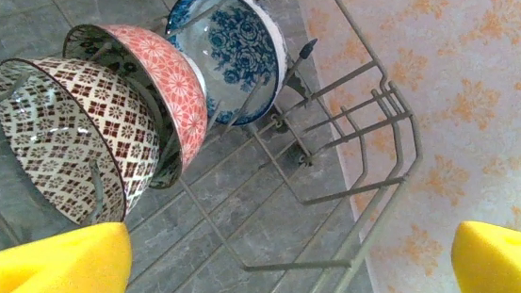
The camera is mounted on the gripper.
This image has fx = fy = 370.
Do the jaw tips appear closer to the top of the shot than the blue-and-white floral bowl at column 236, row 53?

no

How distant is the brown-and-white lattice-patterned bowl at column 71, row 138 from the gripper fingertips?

approximately 24.0 centimetres

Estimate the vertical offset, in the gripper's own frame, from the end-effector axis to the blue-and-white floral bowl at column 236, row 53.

down by 3.9 centimetres

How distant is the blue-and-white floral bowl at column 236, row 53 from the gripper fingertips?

approximately 27.2 centimetres

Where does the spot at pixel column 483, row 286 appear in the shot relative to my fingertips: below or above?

below

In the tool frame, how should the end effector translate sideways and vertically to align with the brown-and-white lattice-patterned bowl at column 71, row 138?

left by 16.3 centimetres / down by 7.0 centimetres

